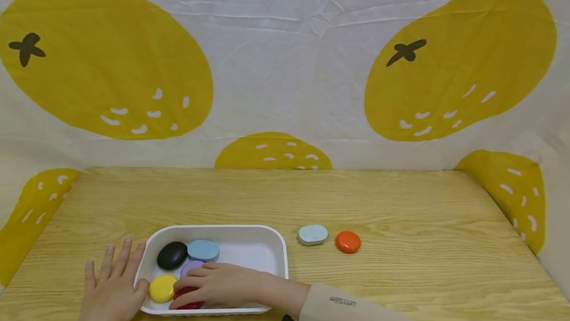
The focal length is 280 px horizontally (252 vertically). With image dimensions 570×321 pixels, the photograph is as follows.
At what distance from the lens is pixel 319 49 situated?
1.636 feet

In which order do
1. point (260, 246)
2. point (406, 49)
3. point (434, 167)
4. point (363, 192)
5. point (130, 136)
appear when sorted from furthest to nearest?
1. point (434, 167)
2. point (363, 192)
3. point (130, 136)
4. point (260, 246)
5. point (406, 49)

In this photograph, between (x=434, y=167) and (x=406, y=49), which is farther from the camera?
(x=434, y=167)

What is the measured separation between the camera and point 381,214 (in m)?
0.643

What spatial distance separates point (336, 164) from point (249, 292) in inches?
16.52

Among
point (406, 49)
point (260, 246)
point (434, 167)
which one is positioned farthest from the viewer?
point (434, 167)

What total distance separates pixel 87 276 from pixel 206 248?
0.190 metres

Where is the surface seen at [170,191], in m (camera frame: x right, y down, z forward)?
(-0.268, 0.081, 0.650)

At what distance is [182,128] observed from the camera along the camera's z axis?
61.2 centimetres

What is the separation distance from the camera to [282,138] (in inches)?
25.70

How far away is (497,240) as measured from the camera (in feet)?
2.042

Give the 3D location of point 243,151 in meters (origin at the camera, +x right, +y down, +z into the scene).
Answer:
(-0.100, -0.025, 0.675)

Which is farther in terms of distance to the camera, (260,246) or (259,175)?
(259,175)

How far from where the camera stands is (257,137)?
2.122ft

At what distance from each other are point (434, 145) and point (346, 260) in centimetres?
38.5

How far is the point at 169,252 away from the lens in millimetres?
509

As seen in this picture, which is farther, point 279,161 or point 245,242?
point 279,161

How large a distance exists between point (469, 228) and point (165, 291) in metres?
0.642

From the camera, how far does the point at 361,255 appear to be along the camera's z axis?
0.569m

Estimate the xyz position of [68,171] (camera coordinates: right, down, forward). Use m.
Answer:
(-0.500, 0.029, 0.631)

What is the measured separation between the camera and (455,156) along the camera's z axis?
740 mm

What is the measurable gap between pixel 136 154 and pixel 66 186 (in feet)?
0.535

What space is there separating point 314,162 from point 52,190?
0.573 meters
